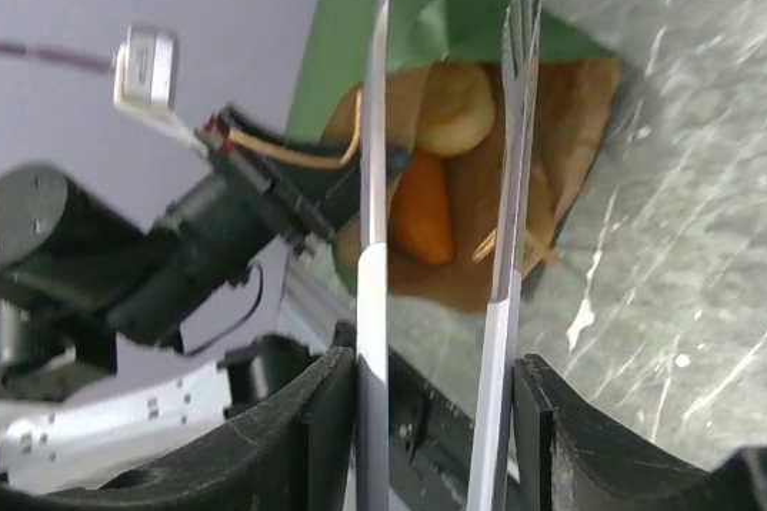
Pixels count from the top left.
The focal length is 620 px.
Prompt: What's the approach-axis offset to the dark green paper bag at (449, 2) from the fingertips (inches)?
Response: roughly 10.5 inches

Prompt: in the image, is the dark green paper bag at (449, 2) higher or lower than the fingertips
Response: higher

